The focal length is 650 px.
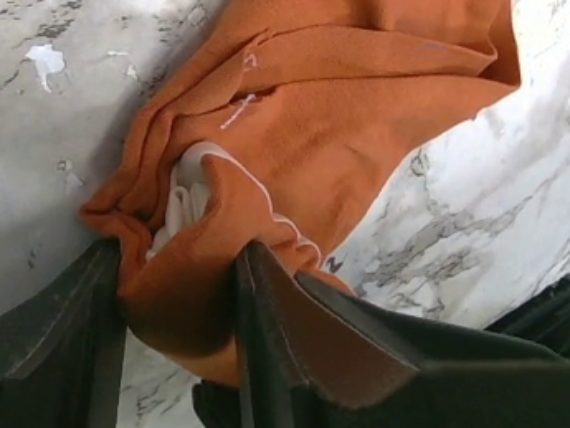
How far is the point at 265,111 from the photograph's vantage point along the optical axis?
0.505 feet

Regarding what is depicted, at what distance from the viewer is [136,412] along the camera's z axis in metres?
0.187

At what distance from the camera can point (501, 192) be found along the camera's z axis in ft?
0.973

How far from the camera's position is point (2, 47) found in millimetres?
108

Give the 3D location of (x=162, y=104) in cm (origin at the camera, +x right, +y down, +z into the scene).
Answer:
(-2.6, -2.3, 13.6)

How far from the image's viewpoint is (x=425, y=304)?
11.64 inches

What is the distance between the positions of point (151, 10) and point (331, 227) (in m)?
0.085

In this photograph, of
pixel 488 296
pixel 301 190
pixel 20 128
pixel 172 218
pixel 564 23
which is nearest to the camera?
pixel 20 128

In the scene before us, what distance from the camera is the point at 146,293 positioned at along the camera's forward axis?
0.443 feet

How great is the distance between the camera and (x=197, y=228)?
0.133m

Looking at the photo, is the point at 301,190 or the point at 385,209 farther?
the point at 385,209

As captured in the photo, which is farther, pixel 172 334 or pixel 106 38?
pixel 172 334

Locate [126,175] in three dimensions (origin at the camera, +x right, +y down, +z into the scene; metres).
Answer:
(-0.035, -0.008, 0.138)

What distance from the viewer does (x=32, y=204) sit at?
0.128 metres

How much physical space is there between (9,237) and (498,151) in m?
0.206

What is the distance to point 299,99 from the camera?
160 millimetres

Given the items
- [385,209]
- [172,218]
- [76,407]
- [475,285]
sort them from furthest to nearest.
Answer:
1. [475,285]
2. [385,209]
3. [172,218]
4. [76,407]

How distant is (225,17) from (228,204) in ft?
0.134

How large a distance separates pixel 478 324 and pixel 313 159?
8.71 inches

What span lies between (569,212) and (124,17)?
0.316 metres

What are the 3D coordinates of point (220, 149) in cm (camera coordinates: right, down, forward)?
(-1.5, -1.5, 14.8)

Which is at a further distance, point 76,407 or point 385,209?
point 385,209
